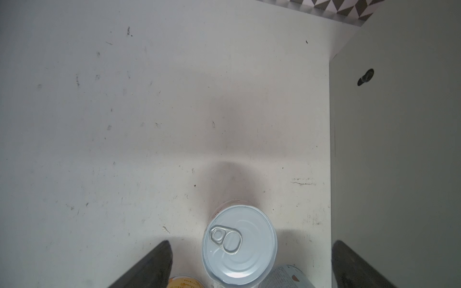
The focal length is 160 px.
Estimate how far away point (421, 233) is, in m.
0.135
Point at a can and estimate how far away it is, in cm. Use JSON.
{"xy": [239, 242], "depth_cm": 16.5}
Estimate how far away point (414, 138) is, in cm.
14.7
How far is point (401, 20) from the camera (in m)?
0.173
